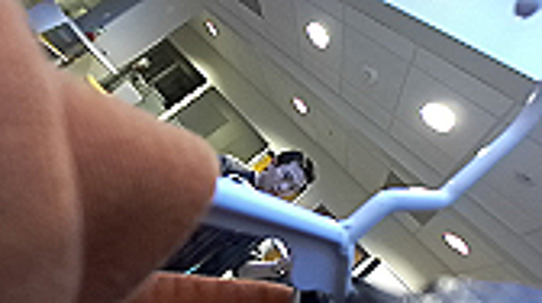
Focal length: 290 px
### Where along the depth axis is the spot at pixel <479, 37>, counting from the camera? (Unit: metres)
1.53

### From the camera's point of view, is the spot at pixel <482, 111> or the spot at pixel <330, 101> farther away?
spot at pixel <330, 101>

### distance camera the spot at pixel <427, 95>
(Unit: metres)
1.95

### What's the camera's distance to the spot at pixel <456, 62>? (Unit: metres)
1.65

### Relative to the camera, is the spot at pixel <485, 114> nearer than the spot at pixel <504, 66>? Reply YES or NO.
NO

### What's the as-the-crow-flies distance from the spot at pixel <482, 111> to the spot at pixel <427, 95>? (Unit: metres)
0.35

### Estimate the distance that separates the spot at pixel <485, 114> and the spot at pixel <479, 37>. (Unit: metres)
0.45

